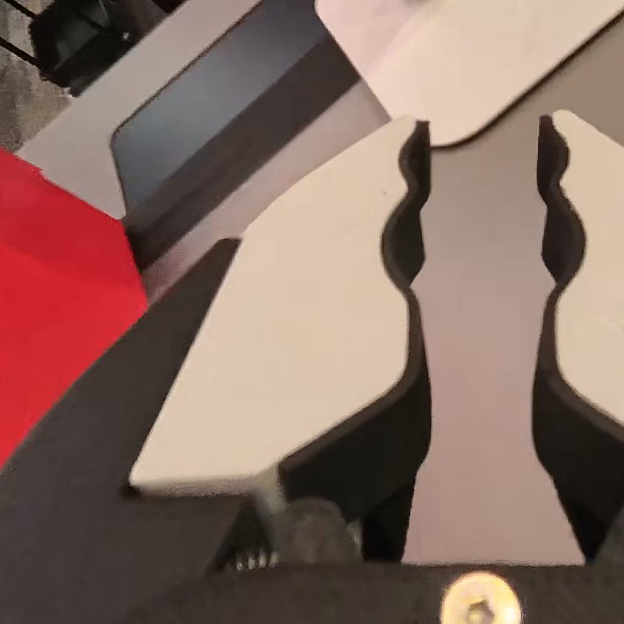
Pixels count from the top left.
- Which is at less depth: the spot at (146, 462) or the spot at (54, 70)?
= spot at (146, 462)
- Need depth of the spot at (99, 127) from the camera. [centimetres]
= 44.0
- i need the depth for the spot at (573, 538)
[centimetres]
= 19.2
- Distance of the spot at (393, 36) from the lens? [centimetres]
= 29.6
